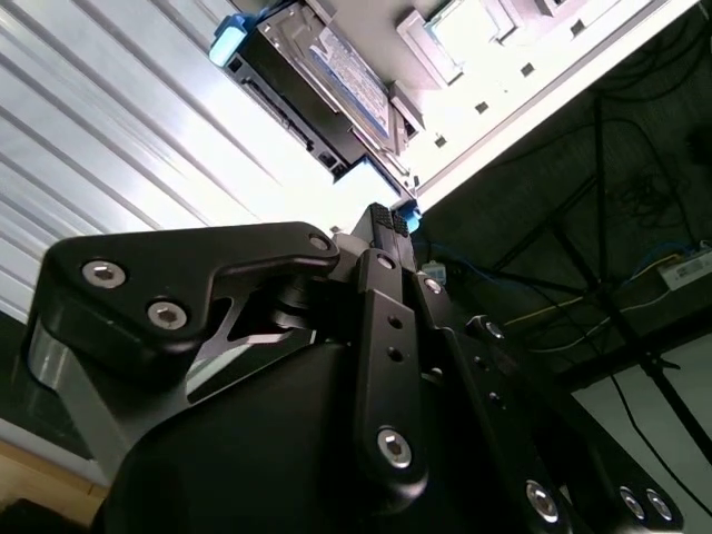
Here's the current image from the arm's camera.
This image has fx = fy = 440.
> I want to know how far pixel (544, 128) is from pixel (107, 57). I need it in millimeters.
Roughly 1094 mm.
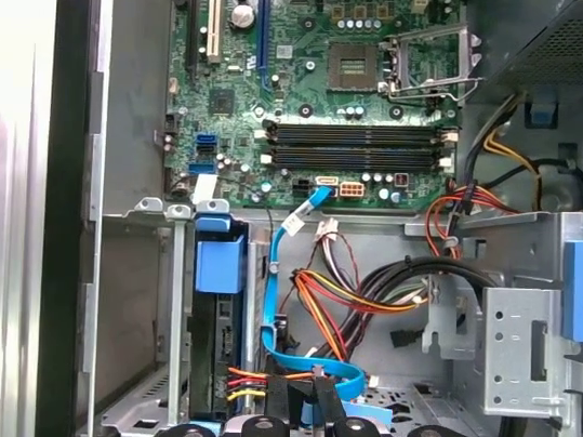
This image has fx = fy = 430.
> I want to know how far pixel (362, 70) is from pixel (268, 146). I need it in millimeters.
Roughly 104 mm.
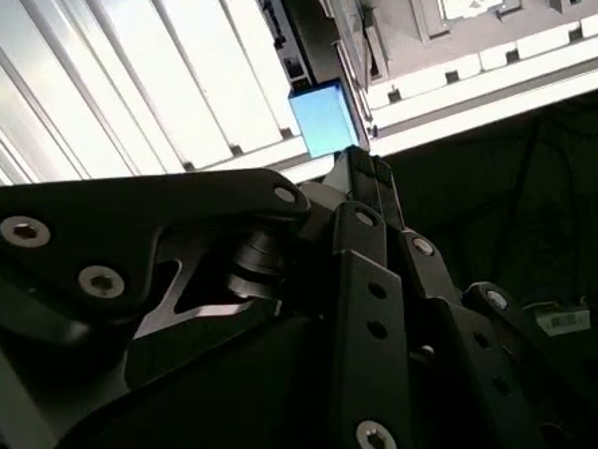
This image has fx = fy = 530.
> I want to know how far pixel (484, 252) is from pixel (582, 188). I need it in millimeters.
Roughly 297 mm.
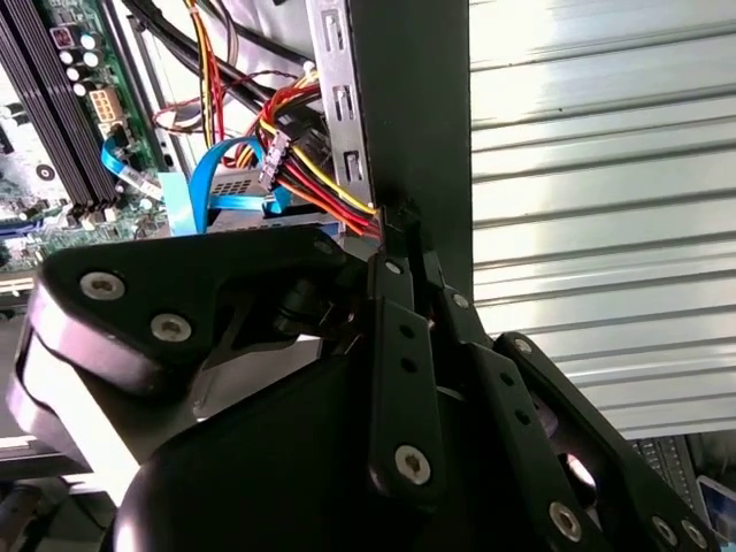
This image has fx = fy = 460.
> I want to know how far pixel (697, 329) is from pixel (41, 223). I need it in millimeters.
Roughly 570 mm.
